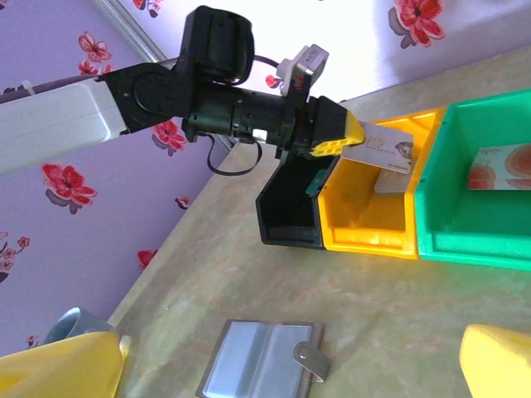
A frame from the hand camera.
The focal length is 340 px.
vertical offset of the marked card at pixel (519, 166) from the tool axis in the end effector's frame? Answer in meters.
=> Down by 0.035 m.
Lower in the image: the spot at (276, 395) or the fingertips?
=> The spot at (276, 395).
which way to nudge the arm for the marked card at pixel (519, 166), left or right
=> Right.
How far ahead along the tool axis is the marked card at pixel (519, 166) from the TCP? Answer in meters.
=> 0.277 m.
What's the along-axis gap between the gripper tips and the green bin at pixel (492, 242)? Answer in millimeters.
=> 186 mm.
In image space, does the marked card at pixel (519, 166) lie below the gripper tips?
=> No.
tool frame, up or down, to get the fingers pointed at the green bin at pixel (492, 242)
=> Down.
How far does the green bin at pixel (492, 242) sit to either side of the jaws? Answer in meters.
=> Right by 0.178 m.
